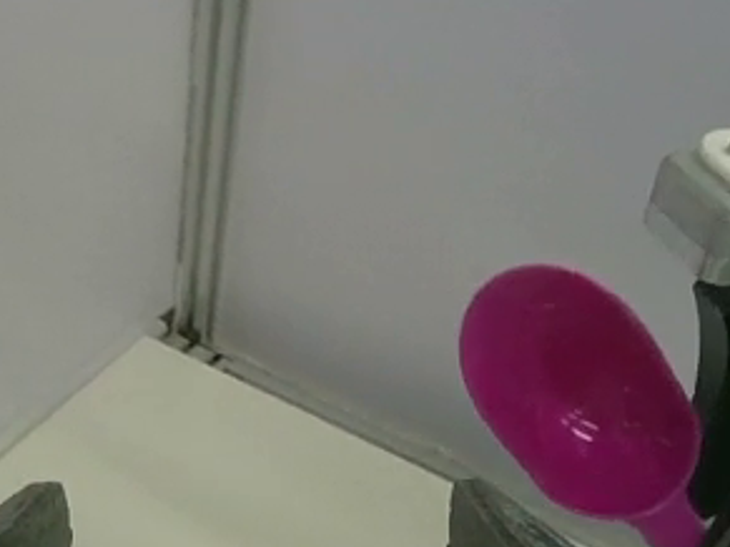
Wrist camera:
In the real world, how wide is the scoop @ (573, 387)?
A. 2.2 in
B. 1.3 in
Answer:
A.
